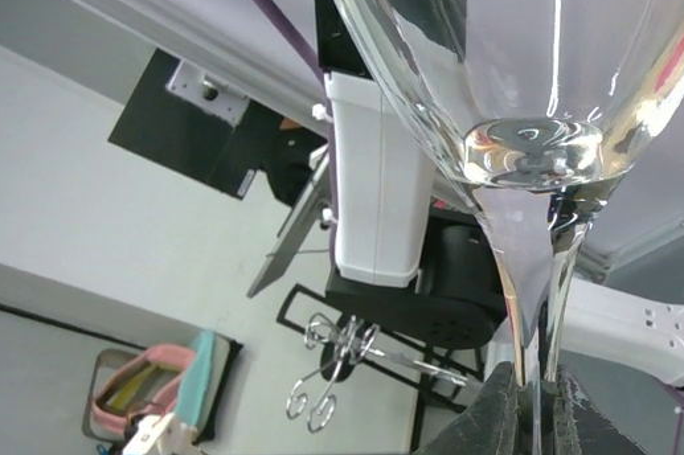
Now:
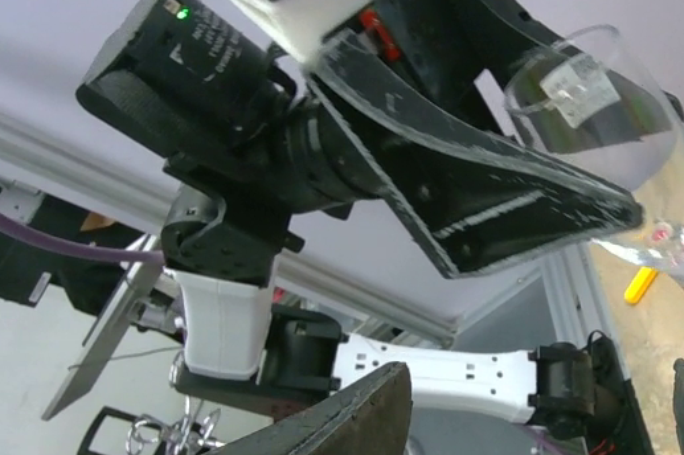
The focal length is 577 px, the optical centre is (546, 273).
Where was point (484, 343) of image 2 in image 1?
[639, 285]
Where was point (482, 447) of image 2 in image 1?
[623, 393]
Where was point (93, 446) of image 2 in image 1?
[287, 315]
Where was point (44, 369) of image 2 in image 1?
[253, 245]
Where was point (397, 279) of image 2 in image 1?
hidden
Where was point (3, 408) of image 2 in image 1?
[225, 273]
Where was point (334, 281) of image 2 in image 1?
hidden
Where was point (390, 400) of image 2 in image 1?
on the gripper
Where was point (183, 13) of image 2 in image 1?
out of view
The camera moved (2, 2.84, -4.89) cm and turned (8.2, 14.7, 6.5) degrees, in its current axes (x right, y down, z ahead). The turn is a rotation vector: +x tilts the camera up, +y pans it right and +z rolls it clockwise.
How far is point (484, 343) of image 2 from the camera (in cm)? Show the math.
Same point in image 1: (639, 285)
Lens distortion: small
Corrected for the turn = (639, 285) rotated by (-8.2, -14.7, -6.5) degrees = (496, 366)
Disparity in y = 366 − 343 = 23 px
Pixels from centre = 366 − 273 = 93 px
Depth = (focal length × move down − pixels from centre × move ahead) / disparity = (577 × 2.84 − 93 × (-4.89)) / 23 = (1638.68 − (-454.77)) / 23 = 2093.45 / 23 = 91.0 cm
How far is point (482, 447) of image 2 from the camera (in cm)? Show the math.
Same point in image 1: (623, 393)
Lens distortion: small
Corrected for the turn = (623, 393) rotated by (-8.2, -14.7, -6.5) degrees = (493, 480)
Disparity in y = 480 − 447 = 33 px
Pixels from centre = 480 − 273 = 207 px
Depth = (focal length × move down − pixels from centre × move ahead) / disparity = (577 × 2.84 − 207 × (-4.89)) / 33 = (1638.68 − (-1012.23)) / 33 = 2650.91 / 33 = 80.3 cm
